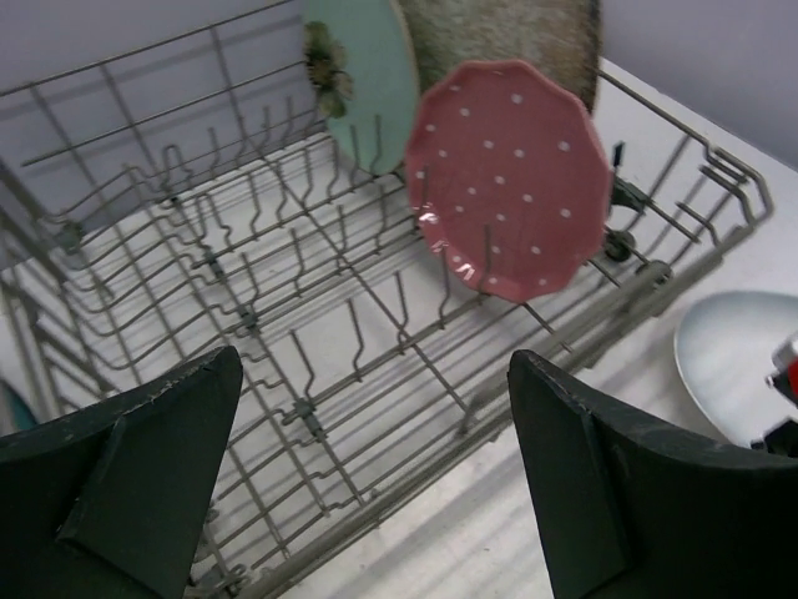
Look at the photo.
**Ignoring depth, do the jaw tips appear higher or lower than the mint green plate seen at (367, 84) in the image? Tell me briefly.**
The jaw tips are lower in the image.

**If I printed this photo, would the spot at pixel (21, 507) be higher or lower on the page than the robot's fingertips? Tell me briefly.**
The spot at pixel (21, 507) is lower in the photo.

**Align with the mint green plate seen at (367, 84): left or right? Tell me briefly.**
Left.

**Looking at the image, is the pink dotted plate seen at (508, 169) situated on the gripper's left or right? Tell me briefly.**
My answer: right.

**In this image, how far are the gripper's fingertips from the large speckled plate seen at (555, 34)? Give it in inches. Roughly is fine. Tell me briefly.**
My estimate: 12 inches.

